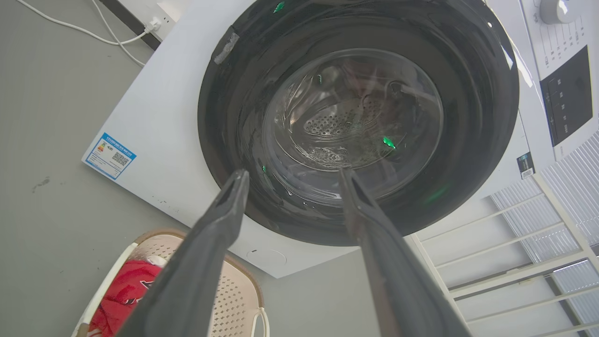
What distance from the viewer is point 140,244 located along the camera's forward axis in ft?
1.24

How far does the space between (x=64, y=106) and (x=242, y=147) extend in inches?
19.76

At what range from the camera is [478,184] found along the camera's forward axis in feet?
1.29

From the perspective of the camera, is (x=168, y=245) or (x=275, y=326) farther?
(x=275, y=326)

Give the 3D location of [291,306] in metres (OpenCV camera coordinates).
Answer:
(-0.021, 0.486, 0.757)

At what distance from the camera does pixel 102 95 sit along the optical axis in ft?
2.08

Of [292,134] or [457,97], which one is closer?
[457,97]

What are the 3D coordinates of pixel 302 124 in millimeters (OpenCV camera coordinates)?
(8, -72, 441)

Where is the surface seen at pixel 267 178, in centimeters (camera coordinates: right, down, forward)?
(-6.0, 3.3, 45.4)

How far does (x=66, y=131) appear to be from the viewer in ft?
1.67

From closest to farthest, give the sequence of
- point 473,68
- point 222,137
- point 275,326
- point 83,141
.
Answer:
point 473,68 → point 222,137 → point 83,141 → point 275,326

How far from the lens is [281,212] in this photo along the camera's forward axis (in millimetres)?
491

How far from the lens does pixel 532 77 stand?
352 millimetres

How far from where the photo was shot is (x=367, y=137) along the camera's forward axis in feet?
1.50

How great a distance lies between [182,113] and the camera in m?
0.39

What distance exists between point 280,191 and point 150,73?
0.997ft

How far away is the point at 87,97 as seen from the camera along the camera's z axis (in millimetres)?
593

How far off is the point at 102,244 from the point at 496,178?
0.82 m

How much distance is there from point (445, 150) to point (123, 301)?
23.76 inches

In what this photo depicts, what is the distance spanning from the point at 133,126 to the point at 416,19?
1.592 ft

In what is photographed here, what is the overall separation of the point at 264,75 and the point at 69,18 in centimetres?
81.8

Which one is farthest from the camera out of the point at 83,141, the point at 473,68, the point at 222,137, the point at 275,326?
the point at 275,326

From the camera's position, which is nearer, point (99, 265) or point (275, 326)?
point (99, 265)
